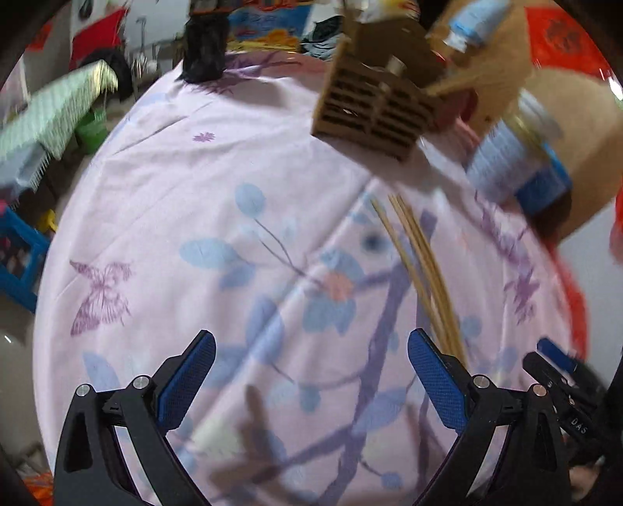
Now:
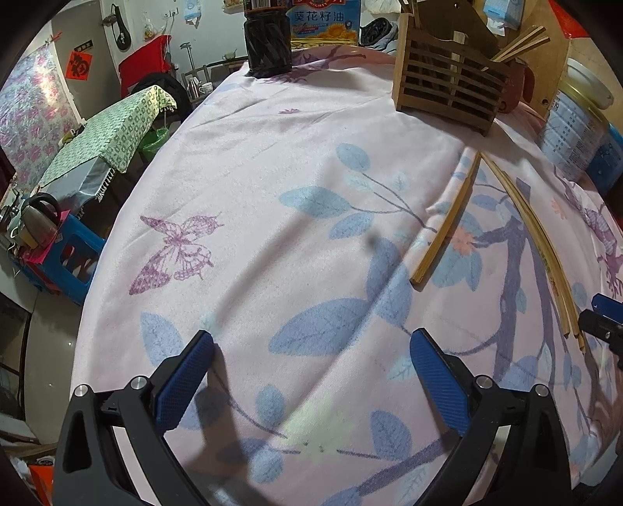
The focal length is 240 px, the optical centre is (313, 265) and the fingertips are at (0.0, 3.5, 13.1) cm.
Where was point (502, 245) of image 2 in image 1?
[383, 289]
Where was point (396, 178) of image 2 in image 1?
[286, 224]
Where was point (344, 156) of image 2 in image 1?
[242, 199]
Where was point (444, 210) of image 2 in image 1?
[327, 256]
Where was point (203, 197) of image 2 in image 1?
[119, 243]
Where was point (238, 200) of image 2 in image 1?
[147, 248]
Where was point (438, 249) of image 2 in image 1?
[313, 298]
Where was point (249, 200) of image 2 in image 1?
[155, 249]
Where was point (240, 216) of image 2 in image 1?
[148, 266]
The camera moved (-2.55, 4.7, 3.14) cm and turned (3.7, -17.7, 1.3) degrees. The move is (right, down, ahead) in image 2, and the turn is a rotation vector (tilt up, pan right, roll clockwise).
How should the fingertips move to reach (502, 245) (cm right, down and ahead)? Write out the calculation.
Same point in image 1: (383, 289)
Lens distortion: too large to triangulate
Estimated depth ~ 14.4 cm
Right of the camera ~ 14.8 cm
Down from the camera ~ -1.6 cm
Offset = (right, down, depth) - fingertips = (14.8, -1.6, 14.4) - (0.0, 3.5, 13.1) = (14.8, -5.1, 1.3) cm
Would closing now pinch that exact spot? no
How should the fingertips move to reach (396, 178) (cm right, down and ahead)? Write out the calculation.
Same point in image 1: (286, 224)
Lens distortion: too large to triangulate
Estimated depth ~ 17.4 cm
Right of the camera ~ 6.6 cm
Down from the camera ~ -6.9 cm
Offset = (right, down, depth) - fingertips = (6.6, -6.9, 17.4) - (0.0, 3.5, 13.1) = (6.6, -10.4, 4.3) cm
Would closing now pinch that exact spot? no
